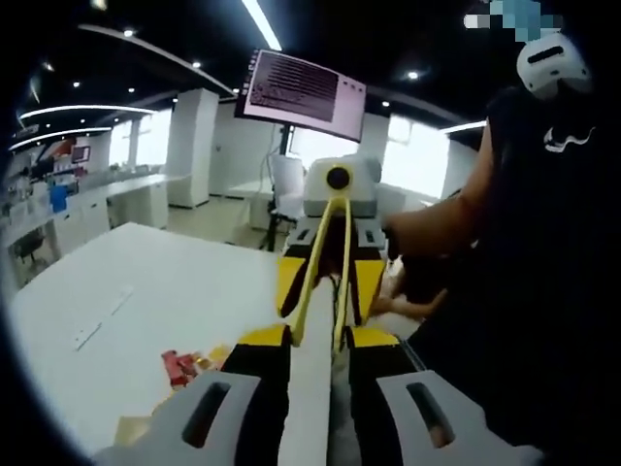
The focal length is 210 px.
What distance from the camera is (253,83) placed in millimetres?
607

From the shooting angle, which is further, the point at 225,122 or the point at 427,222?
the point at 225,122

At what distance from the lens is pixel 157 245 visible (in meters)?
0.70

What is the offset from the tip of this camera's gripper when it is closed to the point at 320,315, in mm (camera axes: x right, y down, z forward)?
(11, 160, 404)

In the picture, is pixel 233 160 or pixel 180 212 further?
pixel 233 160

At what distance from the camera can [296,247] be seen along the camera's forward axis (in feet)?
0.54

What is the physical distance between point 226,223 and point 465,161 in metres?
5.55

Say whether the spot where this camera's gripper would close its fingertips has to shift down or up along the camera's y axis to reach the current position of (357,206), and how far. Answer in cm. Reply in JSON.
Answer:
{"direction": "up", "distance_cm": 8.2}

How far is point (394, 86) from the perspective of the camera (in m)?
2.79

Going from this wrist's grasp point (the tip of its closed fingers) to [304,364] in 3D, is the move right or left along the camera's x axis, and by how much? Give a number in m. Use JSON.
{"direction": "left", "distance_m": 0.025}

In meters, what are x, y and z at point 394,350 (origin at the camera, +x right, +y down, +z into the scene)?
(0.034, 0.051, 0.077)

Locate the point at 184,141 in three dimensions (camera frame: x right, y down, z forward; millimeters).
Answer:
(-2711, -1955, 3219)

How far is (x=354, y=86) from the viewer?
31.68 inches

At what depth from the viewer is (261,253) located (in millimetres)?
809

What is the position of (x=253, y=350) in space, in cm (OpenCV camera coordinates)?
(-2.8, 5.1, 7.8)

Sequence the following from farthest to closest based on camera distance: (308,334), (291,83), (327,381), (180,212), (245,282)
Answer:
1. (180,212)
2. (291,83)
3. (245,282)
4. (308,334)
5. (327,381)

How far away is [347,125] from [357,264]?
0.92 meters

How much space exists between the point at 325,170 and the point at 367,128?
4.66m

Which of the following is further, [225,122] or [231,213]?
[225,122]

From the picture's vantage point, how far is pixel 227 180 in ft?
14.84

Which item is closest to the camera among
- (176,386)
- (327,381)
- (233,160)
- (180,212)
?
(176,386)

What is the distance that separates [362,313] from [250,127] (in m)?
5.03

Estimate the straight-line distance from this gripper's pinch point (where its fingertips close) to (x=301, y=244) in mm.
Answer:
63

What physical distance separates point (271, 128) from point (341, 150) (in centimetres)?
166.8

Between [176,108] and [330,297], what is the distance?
4.88 meters

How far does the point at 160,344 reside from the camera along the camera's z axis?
0.31 meters

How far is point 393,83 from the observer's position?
2.77 m
